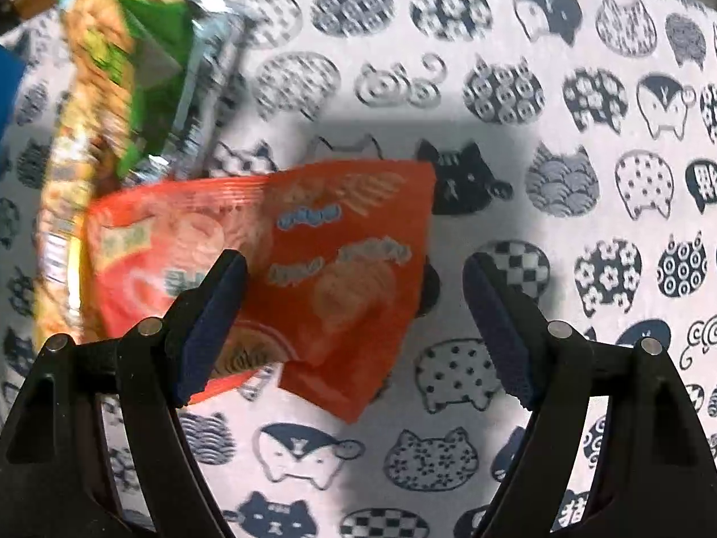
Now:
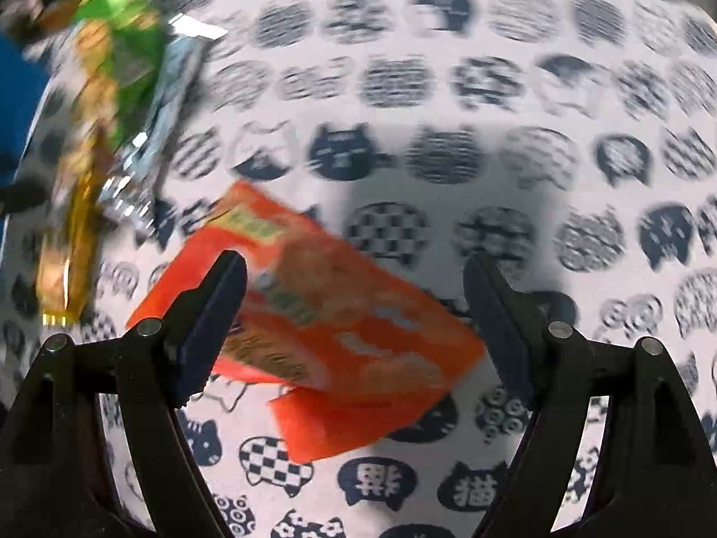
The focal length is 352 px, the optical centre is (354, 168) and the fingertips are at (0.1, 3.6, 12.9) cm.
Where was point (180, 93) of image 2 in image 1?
[217, 91]
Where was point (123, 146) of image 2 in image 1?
[137, 168]
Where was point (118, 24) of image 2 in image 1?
out of view
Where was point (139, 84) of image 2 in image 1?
[157, 80]
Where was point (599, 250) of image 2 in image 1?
[688, 275]
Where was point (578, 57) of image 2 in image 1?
[673, 77]
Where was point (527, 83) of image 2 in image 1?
[633, 102]
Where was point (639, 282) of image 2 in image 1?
[715, 301]
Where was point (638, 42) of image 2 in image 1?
[716, 64]
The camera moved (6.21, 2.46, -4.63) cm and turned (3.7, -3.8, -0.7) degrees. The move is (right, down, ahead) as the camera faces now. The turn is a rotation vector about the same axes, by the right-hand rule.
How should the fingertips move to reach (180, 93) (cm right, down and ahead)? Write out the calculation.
In image 1: (217, 91)
Lens distortion: too large to triangulate
Depth by eye ≈ 21.6 cm
Right of the camera ≈ -11.9 cm
Down from the camera ≈ -5.1 cm
From the fingertips = (right, down, depth) - fingertips = (-11.9, -5.1, 21.6) - (0.1, 3.6, 12.9) = (-12.0, -8.7, 8.7) cm
Would closing now pinch that exact spot? no
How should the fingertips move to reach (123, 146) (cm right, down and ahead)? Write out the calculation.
In image 1: (137, 168)
Lens distortion: too large to triangulate
Depth by eye ≈ 19.4 cm
Right of the camera ≈ -15.0 cm
Down from the camera ≈ -1.5 cm
From the fingertips = (right, down, depth) - fingertips = (-15.0, -1.5, 19.4) - (0.1, 3.6, 12.9) = (-15.1, -5.1, 6.5) cm
Would closing now pinch that exact spot? no
